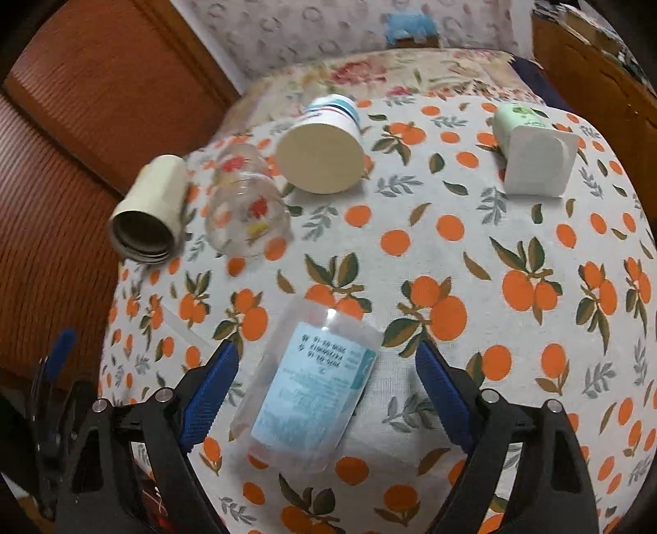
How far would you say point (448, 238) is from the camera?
0.161m

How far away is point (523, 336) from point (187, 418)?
176 mm

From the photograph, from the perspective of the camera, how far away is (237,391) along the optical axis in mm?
171

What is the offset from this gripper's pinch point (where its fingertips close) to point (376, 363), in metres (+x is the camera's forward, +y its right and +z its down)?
(0.018, 0.029, 0.017)

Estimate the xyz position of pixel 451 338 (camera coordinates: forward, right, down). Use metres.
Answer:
(0.137, 0.074, 0.037)

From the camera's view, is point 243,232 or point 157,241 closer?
point 243,232

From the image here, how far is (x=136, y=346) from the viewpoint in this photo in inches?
9.22

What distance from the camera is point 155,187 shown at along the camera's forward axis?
22.8cm

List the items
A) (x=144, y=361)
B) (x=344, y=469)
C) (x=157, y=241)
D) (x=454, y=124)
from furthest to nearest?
(x=157, y=241)
(x=144, y=361)
(x=454, y=124)
(x=344, y=469)

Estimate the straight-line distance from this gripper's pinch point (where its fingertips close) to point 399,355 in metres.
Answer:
0.047

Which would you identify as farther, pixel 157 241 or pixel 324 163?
pixel 157 241

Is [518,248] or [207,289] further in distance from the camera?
[207,289]

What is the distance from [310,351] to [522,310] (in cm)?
13.3

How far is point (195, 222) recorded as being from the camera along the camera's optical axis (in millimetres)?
271

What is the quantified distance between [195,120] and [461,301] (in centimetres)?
123.0

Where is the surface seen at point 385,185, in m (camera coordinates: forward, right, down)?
(0.196, 0.048, -0.076)

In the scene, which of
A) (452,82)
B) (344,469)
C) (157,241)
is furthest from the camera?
(452,82)

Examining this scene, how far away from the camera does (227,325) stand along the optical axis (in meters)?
0.196

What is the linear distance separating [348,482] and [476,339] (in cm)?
12.0

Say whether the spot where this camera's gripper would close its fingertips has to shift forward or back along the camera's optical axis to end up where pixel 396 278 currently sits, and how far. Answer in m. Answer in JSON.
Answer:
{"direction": "forward", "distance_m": 0.034}

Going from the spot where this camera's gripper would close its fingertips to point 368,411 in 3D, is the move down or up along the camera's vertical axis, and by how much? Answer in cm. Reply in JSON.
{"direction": "down", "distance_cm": 4.5}

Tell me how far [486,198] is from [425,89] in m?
0.784

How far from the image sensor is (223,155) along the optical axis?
206mm

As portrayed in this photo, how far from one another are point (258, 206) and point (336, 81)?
0.970 metres

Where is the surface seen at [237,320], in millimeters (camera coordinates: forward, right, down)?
(195, -73, 35)

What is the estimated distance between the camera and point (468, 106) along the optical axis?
0.661 ft

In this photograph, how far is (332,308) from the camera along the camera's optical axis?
6.72 inches
